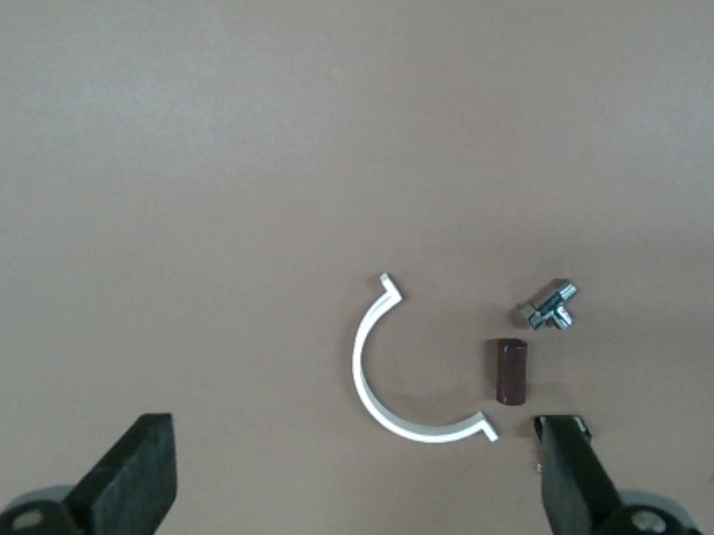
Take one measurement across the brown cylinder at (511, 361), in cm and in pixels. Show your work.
Real size ~ 6.5 cm
Endpoints: (511, 339), (511, 404)
Size in pixels = 404 - 339 = 65 px
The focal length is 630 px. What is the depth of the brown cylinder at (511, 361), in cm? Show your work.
Depth = focal length * real size / size in pixels = 630 * 6.5 / 65 = 63.0 cm
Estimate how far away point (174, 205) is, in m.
0.619
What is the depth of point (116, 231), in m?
0.619
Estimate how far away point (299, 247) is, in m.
0.626
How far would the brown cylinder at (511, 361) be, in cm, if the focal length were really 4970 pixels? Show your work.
Depth = focal length * real size / size in pixels = 4970 * 6.5 / 65 = 497.0 cm
